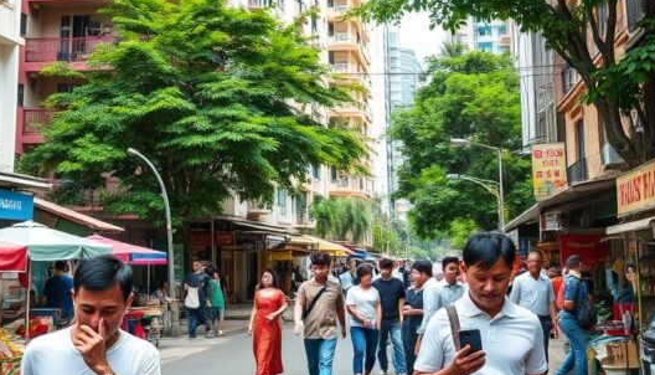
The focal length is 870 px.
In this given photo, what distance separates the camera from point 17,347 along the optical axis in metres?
11.6

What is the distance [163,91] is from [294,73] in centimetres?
434

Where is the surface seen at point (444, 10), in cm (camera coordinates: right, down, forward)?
(195, -294, 1426)

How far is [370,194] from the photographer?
79841 mm

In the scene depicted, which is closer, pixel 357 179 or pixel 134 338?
pixel 134 338

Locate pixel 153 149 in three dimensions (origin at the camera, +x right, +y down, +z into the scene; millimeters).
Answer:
(-5072, -1112, 25250)

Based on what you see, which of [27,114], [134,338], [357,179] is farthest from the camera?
[357,179]

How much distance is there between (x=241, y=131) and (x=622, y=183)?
45.1 ft

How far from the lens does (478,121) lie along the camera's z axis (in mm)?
47831

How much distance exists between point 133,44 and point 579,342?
16786mm

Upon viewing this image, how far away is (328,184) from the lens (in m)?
61.5

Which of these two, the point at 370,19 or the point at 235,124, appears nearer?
the point at 370,19

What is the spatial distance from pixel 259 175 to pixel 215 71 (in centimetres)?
349

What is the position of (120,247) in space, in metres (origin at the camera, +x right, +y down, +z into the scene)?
(-4.55, 1.31, 19.25)

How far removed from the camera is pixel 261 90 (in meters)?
25.0

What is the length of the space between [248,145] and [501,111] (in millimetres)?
26177

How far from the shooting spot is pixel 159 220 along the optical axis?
25903 mm

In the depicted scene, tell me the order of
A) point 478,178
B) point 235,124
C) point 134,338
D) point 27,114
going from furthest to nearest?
point 478,178
point 27,114
point 235,124
point 134,338

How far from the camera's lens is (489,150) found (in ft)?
154

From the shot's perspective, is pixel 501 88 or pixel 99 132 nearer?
pixel 99 132

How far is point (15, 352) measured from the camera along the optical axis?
37.4ft

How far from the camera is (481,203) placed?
4603 centimetres

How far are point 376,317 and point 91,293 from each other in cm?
895
